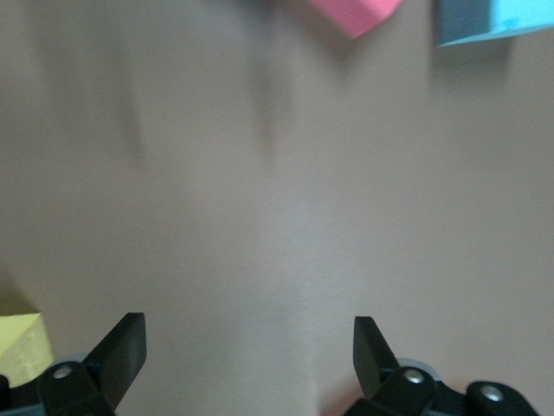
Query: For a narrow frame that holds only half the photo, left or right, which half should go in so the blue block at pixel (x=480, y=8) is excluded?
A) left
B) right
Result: A
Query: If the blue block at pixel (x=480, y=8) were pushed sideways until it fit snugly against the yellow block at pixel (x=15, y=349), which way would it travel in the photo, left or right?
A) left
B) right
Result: A
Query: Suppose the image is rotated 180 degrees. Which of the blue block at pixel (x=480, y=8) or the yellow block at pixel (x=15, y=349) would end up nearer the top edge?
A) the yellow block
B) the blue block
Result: A
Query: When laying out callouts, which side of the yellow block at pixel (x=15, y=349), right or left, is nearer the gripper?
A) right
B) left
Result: A
